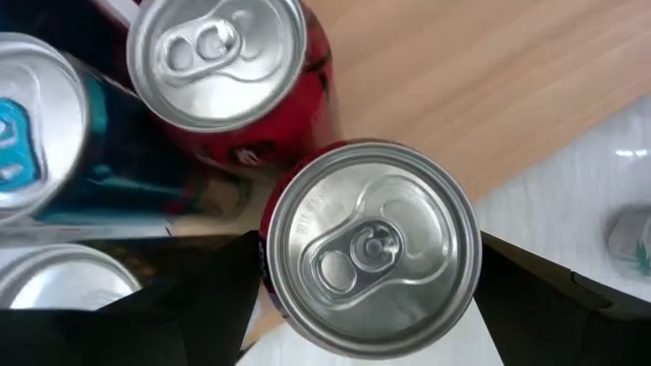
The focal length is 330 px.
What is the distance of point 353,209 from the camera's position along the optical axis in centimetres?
8.5

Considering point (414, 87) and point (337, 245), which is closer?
point (337, 245)

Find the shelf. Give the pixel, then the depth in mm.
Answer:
(528, 81), 207 mm

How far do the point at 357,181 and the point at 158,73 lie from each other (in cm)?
6.6

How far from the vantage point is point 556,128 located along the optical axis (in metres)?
0.202

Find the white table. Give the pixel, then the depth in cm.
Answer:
[590,173], 24.1 cm

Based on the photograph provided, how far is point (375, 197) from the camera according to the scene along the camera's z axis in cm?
8.5

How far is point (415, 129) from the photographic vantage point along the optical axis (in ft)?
0.685

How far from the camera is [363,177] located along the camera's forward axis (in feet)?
0.281

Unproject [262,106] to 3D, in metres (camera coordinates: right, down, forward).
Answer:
(-0.018, -0.022, 0.092)

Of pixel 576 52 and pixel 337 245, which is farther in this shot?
pixel 576 52

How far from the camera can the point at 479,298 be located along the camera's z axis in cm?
9.3

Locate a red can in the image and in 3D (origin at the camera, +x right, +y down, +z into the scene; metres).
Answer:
(371, 244), at (0.011, 0.015, 0.084)

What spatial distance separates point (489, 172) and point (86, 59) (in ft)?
0.690

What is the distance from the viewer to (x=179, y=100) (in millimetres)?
94

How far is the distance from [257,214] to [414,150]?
5.63 inches

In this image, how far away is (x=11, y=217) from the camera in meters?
0.082

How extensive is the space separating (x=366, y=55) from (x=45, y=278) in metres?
0.201

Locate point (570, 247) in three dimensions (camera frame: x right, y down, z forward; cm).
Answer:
(17.4, 4.4, 23.5)

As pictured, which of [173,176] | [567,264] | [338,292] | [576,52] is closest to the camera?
[338,292]
